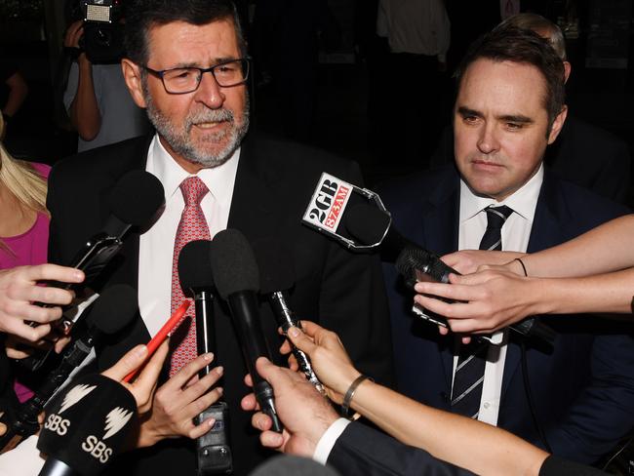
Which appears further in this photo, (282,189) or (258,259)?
(282,189)

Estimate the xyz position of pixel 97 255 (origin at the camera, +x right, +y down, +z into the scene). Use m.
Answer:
(-0.50, 0.04, 1.82)

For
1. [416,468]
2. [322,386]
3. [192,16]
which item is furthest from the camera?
[192,16]

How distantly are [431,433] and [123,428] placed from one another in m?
0.69

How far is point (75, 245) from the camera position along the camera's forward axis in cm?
235

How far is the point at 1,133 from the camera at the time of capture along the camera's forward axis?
2.84m

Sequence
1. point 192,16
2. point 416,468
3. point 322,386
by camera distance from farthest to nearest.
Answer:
point 192,16, point 322,386, point 416,468

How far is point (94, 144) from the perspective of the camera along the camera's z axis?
410 centimetres

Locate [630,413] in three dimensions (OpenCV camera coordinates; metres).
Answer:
(0.92, 0.51, 2.36)

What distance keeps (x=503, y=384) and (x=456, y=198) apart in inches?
24.1

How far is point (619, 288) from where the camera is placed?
211cm

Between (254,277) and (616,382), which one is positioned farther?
(616,382)

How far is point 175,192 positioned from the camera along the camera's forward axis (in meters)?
2.38

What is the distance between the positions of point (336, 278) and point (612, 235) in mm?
792

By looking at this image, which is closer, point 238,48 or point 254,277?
point 254,277

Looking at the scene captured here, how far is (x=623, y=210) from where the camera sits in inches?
100

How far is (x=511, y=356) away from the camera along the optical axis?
2.34 m

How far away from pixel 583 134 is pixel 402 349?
142 cm

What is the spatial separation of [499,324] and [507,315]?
30 millimetres

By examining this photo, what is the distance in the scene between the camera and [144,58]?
2.33 m

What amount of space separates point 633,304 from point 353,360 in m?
0.81

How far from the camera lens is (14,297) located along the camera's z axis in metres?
1.86

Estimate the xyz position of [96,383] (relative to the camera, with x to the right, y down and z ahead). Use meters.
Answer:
(-0.44, 0.29, 1.59)
